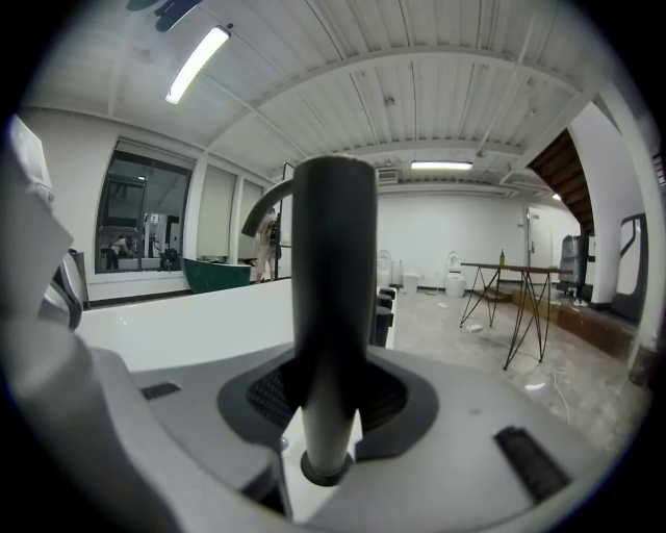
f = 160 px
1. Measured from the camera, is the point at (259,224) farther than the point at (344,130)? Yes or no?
no
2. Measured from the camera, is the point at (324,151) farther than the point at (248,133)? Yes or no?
yes
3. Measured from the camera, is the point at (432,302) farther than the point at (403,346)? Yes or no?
yes
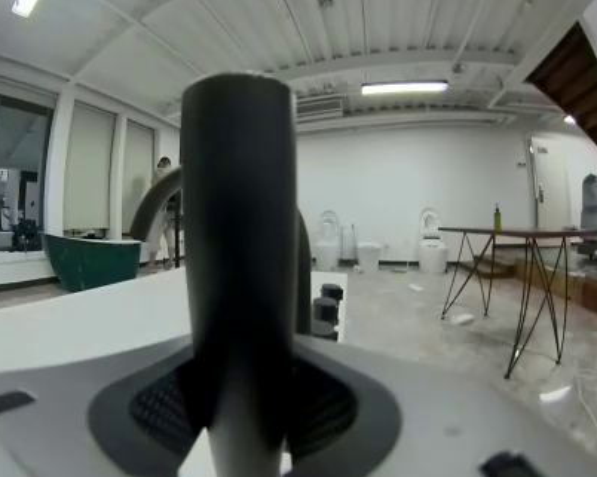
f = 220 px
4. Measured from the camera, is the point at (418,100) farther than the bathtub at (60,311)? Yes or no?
yes
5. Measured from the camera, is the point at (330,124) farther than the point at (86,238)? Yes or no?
yes
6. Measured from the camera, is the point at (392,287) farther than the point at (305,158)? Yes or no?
no
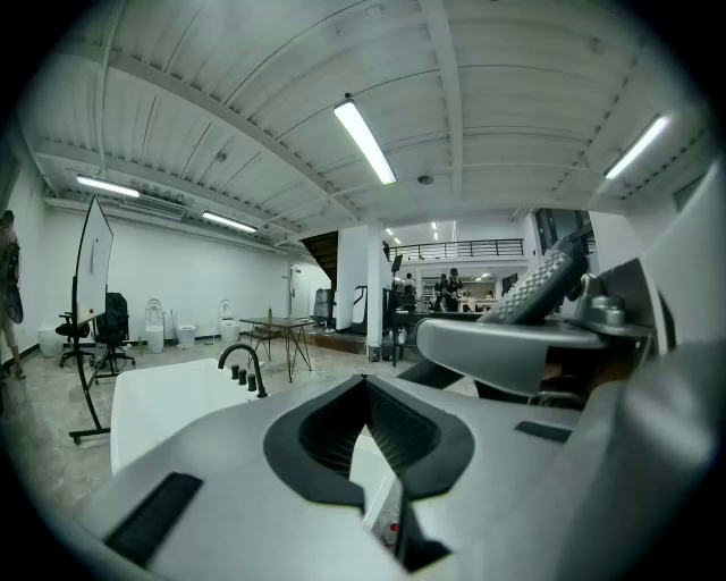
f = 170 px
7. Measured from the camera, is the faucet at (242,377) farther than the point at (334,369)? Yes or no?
no
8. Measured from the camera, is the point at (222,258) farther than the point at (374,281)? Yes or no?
yes
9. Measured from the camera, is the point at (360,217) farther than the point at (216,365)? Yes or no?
yes
